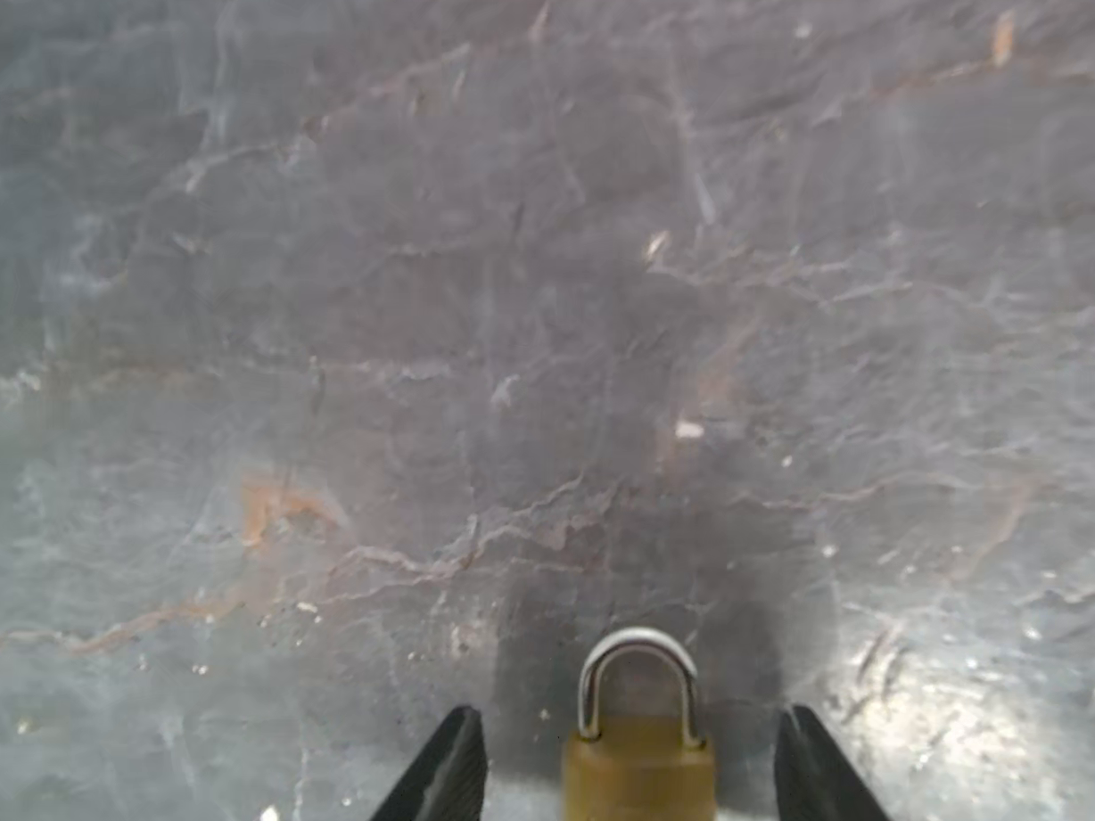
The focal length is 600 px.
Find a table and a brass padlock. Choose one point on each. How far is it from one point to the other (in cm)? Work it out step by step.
Table: pixel (127, 352), depth ≈ 10.7 cm
Brass padlock: pixel (638, 813), depth ≈ 9.5 cm
Gap across the image ≈ 11.4 cm
Depth gap = 10.7 - 9.5 = 1.2 cm
Distance = √(gap across the image² + depth gap²) = √(11.4² + 1.2²) = 11.5 cm
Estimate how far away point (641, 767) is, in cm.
9.5
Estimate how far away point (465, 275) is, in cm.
9.8
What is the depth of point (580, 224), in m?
0.095
